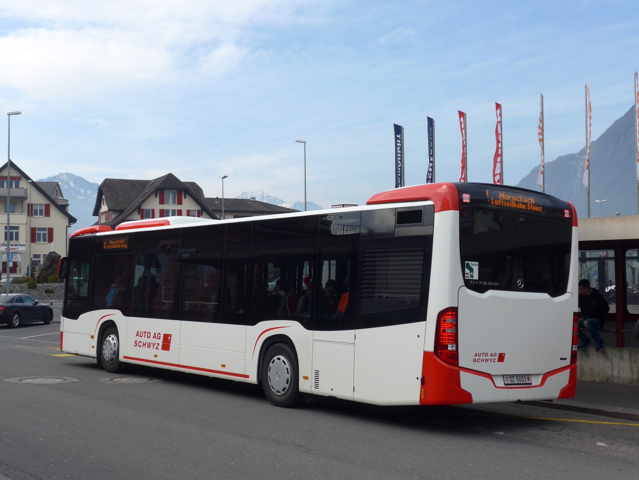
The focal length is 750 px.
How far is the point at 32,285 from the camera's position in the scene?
57368mm

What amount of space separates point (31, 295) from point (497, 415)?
166ft

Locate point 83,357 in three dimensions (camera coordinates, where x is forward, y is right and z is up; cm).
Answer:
(1878, -589, -293)

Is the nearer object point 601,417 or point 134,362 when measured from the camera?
point 601,417

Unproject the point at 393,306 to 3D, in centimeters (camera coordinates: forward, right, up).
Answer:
(899, 88, -79)

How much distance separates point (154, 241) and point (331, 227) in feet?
16.0

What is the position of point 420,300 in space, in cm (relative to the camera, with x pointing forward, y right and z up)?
(866, 116, -69)

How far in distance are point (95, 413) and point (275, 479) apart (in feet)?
13.8

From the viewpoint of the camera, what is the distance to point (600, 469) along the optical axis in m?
6.95

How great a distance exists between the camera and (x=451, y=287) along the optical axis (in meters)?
8.52

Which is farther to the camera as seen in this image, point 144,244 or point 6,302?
point 6,302

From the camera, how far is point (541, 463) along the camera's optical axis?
23.6 ft

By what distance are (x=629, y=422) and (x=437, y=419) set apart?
8.41ft

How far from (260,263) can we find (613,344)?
7247 mm

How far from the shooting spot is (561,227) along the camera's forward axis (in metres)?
9.78

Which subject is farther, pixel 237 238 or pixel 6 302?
pixel 6 302

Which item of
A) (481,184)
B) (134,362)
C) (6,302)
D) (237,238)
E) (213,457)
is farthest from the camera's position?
(6,302)

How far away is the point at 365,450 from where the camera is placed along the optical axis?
7.70m

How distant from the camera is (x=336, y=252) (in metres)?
9.88

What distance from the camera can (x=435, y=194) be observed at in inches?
344

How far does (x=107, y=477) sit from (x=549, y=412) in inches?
264

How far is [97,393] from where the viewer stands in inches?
461

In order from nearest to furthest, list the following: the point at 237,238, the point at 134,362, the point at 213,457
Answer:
the point at 213,457
the point at 237,238
the point at 134,362
